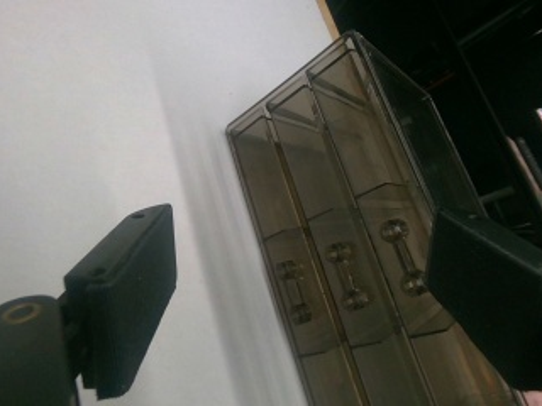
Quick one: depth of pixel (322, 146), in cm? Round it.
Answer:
20 centimeters.
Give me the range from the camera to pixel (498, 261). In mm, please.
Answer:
74 millimeters.
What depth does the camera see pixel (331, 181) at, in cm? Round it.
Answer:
20 centimeters.
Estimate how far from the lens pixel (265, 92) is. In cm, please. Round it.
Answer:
31 centimeters.
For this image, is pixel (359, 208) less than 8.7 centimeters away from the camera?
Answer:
No.
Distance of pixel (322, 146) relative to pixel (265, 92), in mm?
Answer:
129 millimeters.
